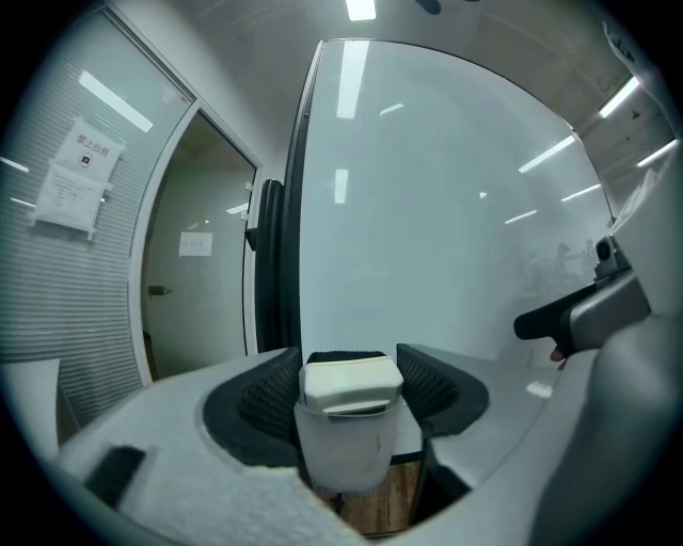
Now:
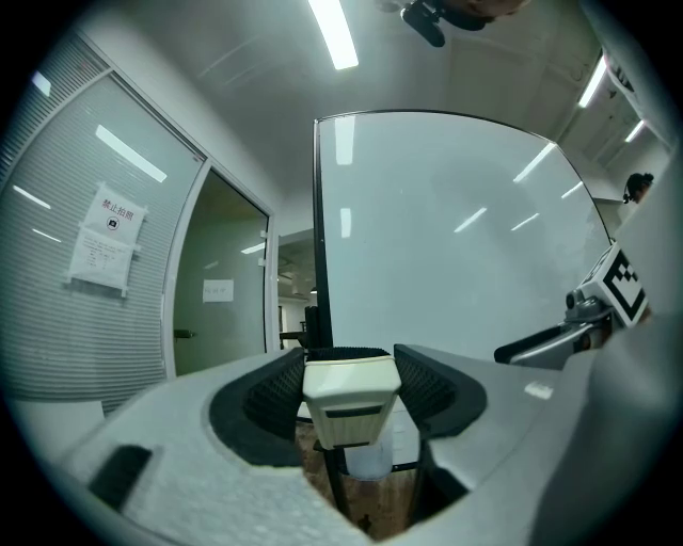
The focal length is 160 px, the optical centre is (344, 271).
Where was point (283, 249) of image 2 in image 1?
[268, 204]
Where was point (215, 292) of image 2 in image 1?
[192, 246]
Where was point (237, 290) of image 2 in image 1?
[216, 245]
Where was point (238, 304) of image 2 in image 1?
[216, 260]
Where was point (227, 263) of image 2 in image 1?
[208, 215]
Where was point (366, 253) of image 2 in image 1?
[367, 131]
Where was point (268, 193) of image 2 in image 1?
[259, 145]
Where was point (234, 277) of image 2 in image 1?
[213, 231]
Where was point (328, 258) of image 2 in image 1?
[312, 135]
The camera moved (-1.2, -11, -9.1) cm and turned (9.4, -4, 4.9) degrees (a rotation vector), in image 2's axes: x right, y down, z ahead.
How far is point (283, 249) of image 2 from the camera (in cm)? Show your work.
In image 1: (268, 204)
Lens distortion: small
Corrected for the turn = (268, 204) rotated by (-9.4, 4, -4.9) degrees = (281, 240)
Disparity in y = 240 − 249 = -9 px, too small to triangulate
Estimated depth ≈ 207.7 cm
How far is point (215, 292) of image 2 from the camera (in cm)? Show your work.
In image 1: (192, 246)
Lens distortion: too large to triangulate
Estimated depth ≈ 103.1 cm
